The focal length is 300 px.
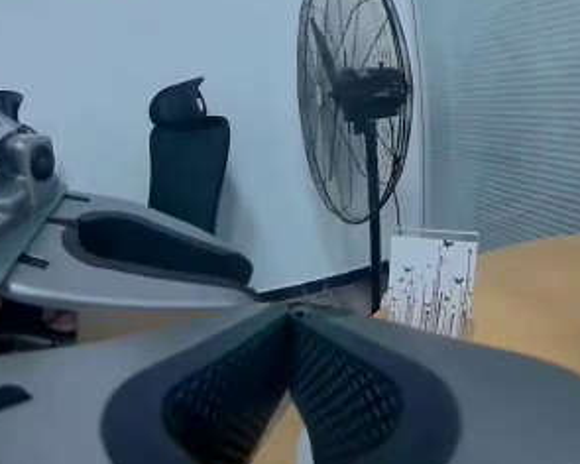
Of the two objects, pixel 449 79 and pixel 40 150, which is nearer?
pixel 40 150

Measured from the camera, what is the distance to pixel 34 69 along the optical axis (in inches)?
36.35

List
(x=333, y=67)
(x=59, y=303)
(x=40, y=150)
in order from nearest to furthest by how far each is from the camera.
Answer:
(x=59, y=303), (x=40, y=150), (x=333, y=67)

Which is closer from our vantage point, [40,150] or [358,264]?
[40,150]

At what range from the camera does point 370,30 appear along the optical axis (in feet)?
2.136

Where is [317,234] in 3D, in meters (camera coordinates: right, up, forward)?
(0.139, -0.017, 1.520)

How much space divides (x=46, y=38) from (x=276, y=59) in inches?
41.75

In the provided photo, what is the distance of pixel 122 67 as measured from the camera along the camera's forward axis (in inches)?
40.06

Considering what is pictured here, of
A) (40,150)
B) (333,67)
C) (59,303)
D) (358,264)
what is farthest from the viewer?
(358,264)

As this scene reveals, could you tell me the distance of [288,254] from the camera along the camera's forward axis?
60.08 inches

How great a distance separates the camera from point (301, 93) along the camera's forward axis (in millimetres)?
1084

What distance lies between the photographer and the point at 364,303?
1595 mm

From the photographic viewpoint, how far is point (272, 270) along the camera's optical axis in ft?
5.048

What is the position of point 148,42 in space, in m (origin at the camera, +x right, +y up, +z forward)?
(-0.611, 0.769, 0.998)

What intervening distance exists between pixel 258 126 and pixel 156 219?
3.810ft

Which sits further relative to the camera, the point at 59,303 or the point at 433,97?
the point at 433,97

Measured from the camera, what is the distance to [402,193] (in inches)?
51.64

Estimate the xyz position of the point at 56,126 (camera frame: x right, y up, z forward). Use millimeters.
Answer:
(-1042, 406, 1045)

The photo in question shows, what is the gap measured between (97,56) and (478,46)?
4.966 ft

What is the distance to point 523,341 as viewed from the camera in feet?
1.006

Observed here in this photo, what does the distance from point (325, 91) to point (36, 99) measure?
4.138 ft

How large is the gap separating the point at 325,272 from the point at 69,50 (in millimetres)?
1645

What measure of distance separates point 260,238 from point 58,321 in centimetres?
137.5
